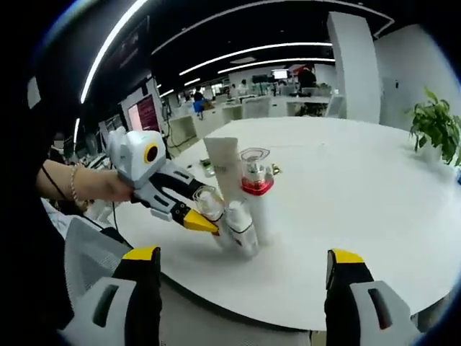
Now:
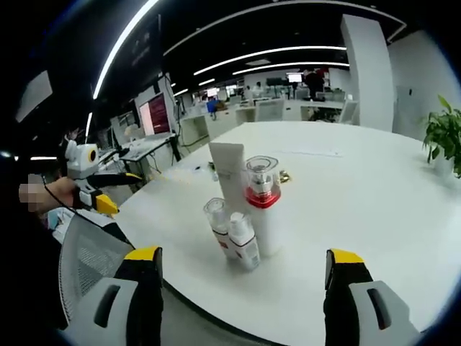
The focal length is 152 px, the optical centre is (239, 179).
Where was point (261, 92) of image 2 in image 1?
[247, 90]
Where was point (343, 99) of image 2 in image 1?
[329, 94]
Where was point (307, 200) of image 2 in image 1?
[298, 189]
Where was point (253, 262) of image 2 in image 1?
[253, 249]
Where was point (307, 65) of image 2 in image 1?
[292, 62]
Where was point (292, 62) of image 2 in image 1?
[277, 59]
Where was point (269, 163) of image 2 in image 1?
[262, 153]
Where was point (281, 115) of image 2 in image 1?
[267, 112]
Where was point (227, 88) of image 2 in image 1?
[212, 87]
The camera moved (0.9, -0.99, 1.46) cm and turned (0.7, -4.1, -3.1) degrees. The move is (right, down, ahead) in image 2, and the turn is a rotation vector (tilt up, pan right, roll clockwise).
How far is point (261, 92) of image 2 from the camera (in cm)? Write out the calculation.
Same point in image 1: (247, 90)
Lens distortion: too large to triangulate
Estimated depth ≈ 510.8 cm
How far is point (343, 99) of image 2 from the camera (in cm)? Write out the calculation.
Same point in image 1: (329, 94)
Lens distortion: too large to triangulate
Estimated depth ≈ 260.8 cm
